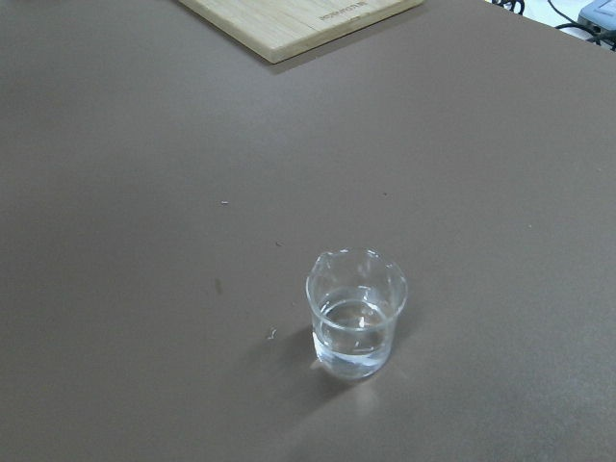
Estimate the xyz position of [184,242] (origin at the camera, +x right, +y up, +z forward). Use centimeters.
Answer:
(-9.0, -0.9, 32.2)

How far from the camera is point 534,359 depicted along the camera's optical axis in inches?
10.03

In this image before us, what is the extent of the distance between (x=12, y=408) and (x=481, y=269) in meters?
0.29

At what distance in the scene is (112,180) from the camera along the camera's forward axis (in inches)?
14.55

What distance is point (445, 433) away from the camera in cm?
23.0

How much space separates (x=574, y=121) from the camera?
0.40 m

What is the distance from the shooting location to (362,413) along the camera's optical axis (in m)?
0.24

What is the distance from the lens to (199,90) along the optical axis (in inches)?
17.94

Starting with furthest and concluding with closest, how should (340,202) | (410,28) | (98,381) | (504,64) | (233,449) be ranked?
(410,28) → (504,64) → (340,202) → (98,381) → (233,449)

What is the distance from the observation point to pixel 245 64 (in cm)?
48.6

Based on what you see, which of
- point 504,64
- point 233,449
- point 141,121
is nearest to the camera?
point 233,449

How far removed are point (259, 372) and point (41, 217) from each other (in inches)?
8.63

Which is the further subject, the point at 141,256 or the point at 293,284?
the point at 141,256

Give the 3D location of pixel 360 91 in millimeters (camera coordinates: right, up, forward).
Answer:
(51, 137, 444)

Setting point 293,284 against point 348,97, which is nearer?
point 293,284

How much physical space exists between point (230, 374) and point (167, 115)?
0.899 ft

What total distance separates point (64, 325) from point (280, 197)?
172 millimetres

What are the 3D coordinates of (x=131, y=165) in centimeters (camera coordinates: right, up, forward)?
(-15.2, 5.5, 38.2)

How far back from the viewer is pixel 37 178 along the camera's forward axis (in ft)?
1.23

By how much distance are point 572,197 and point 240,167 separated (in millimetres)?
262

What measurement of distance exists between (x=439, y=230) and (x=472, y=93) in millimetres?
186

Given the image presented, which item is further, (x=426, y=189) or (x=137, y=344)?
(x=426, y=189)

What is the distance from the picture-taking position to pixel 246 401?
0.24 m
